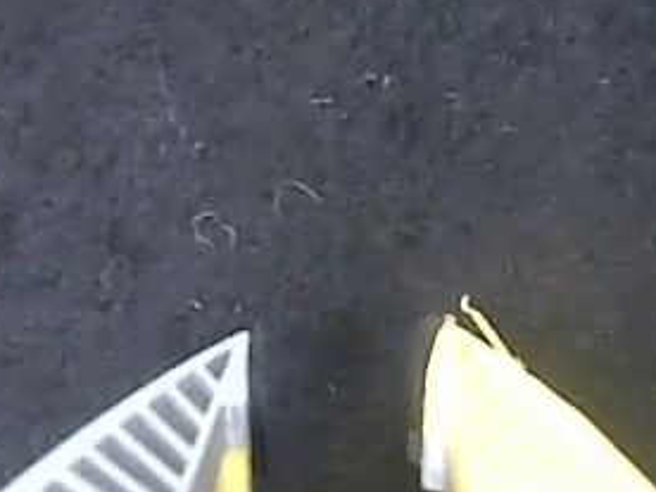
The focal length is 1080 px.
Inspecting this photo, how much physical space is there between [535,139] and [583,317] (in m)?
0.024

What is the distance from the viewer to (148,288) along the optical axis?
0.137 metres

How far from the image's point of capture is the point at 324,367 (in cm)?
13.9

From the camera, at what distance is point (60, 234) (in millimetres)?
137

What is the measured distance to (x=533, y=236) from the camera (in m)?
0.141

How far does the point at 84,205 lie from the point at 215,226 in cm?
1.7

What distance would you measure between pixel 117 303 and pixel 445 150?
0.152ft

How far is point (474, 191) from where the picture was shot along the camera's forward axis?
0.141 metres

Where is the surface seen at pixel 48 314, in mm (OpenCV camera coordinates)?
(-35, 9, 136)

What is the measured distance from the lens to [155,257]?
0.451 feet

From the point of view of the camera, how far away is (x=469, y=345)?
129 mm

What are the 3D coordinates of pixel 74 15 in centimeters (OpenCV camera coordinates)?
(-3.2, -2.9, 13.7)

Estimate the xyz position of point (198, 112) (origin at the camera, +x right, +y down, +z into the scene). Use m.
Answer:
(-0.017, -0.017, 0.138)

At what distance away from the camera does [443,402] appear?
12.1 centimetres

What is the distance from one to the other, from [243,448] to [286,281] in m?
0.028

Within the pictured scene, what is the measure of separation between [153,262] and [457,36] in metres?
0.049

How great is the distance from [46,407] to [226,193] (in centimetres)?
3.5

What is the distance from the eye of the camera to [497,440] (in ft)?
0.364
